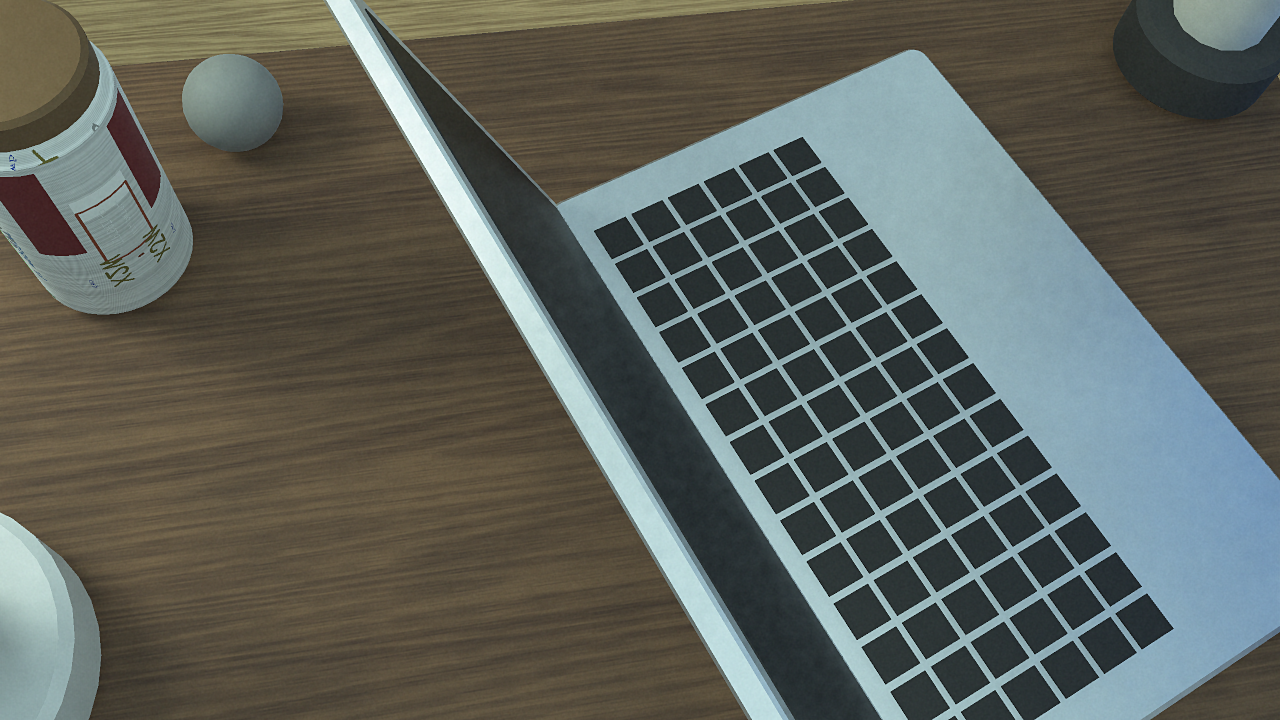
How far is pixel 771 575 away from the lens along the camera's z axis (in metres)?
0.398

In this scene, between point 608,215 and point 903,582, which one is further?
point 608,215

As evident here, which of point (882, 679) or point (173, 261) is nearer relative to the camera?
point (882, 679)

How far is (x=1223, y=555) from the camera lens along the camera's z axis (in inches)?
18.69

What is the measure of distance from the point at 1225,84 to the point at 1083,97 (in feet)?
0.208

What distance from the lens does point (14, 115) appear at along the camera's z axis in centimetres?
39.1

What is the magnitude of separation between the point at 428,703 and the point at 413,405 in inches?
4.80

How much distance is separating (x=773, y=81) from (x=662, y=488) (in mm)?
331

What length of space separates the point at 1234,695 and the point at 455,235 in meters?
0.372

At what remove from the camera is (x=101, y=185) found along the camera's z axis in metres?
0.432

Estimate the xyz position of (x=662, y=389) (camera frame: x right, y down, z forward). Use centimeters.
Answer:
(0.9, 1.1, 44.9)

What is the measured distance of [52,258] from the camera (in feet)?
1.497

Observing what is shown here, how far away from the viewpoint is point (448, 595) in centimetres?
46.0

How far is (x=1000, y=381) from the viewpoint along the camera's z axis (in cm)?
50.3

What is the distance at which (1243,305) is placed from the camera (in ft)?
1.778

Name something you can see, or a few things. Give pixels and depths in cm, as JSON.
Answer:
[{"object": "ball", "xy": [232, 102], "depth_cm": 50.9}]

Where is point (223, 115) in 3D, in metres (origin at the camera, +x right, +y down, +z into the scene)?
(-0.179, -0.105, 0.510)

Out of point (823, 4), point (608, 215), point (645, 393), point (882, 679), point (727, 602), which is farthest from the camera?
point (823, 4)
